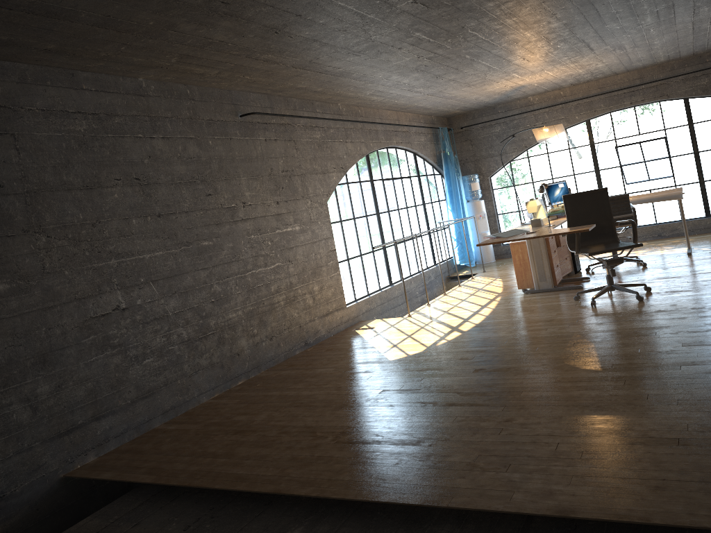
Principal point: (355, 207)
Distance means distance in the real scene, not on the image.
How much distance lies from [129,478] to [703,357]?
3.36 meters

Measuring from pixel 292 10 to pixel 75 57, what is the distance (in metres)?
1.42

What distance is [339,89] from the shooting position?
6.46 m

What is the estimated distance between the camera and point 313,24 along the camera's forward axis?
4.14 m

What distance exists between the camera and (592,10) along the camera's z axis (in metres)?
5.12

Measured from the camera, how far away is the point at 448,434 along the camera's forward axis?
3.16 metres

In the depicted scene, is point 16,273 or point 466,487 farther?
point 16,273

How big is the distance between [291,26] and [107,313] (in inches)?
89.5

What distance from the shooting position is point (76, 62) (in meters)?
4.02

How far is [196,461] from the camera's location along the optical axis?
3.45 metres

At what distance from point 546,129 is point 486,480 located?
595cm

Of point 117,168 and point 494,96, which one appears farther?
point 494,96

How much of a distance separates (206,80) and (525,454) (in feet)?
12.3

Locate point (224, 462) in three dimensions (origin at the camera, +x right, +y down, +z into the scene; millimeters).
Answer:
(-717, 1400, 3357)

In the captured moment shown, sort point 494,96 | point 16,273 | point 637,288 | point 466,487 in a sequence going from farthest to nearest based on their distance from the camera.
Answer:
point 494,96
point 637,288
point 16,273
point 466,487

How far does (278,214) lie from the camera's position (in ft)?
19.3

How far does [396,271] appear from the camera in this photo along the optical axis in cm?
3368

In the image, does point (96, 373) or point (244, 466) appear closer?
point (244, 466)

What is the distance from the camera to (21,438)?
3461 mm

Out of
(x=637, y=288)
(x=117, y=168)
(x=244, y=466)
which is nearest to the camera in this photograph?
(x=244, y=466)

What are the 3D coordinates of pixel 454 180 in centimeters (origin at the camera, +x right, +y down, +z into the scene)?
(155, -41, 962)

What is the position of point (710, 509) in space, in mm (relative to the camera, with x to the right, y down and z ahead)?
(1211, 1033, 2090)

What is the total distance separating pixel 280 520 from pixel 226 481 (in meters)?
0.46
